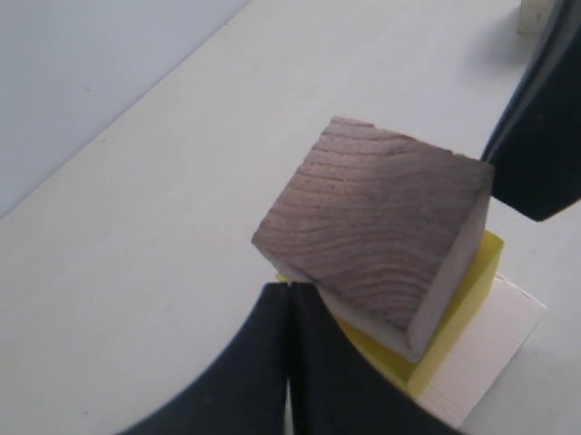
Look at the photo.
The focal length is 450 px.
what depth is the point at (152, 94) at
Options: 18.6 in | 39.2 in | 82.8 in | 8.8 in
18.6 in
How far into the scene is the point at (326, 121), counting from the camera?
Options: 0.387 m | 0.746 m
0.387 m
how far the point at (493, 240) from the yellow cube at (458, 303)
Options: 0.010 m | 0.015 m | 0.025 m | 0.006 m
0.025 m
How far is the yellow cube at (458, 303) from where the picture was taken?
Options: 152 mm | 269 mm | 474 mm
152 mm
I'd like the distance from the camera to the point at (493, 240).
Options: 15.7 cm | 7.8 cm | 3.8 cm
15.7 cm
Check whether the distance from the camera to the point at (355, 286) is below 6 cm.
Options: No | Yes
No
